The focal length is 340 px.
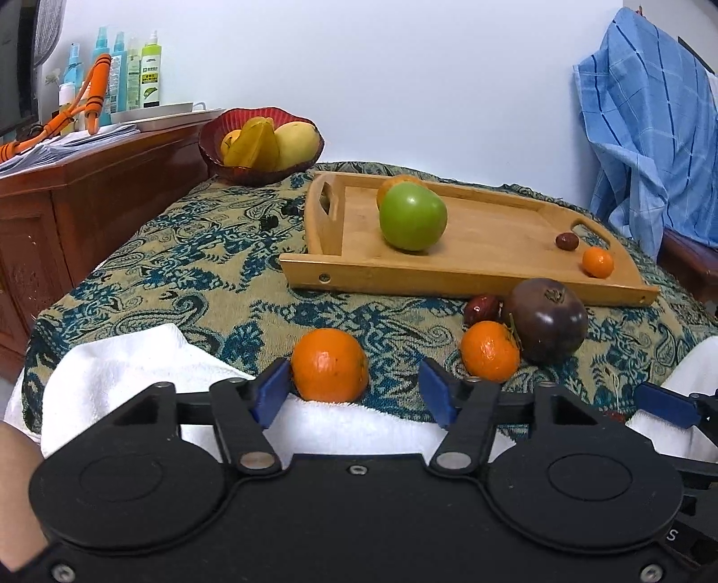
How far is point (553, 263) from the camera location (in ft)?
1.029

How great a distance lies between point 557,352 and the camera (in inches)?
7.58

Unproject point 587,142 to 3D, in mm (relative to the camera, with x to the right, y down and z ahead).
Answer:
(648, -393, 716)

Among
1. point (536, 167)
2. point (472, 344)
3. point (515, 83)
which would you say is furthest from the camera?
point (536, 167)

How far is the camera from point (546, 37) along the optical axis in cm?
57.8

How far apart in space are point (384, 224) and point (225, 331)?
6.17 inches

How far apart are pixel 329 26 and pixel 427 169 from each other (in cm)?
42.5

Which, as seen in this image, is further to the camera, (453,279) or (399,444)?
(453,279)

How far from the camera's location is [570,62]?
0.604 m

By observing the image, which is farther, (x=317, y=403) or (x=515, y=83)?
(x=515, y=83)

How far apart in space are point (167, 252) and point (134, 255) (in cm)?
4.3

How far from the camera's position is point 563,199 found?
802mm

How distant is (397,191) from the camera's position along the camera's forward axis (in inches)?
10.82

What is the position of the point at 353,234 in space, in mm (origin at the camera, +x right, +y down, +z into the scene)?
(-3, -46, 317)

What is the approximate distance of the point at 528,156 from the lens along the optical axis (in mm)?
748

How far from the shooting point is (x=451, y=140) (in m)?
0.737

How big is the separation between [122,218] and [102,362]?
1.096 feet

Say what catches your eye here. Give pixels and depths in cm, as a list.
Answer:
- teal-and-tan paisley cloth (188, 269): 26.7 cm
- bright orange mandarin (329, 364): 15.1 cm
- white towel (135, 362): 15.3 cm
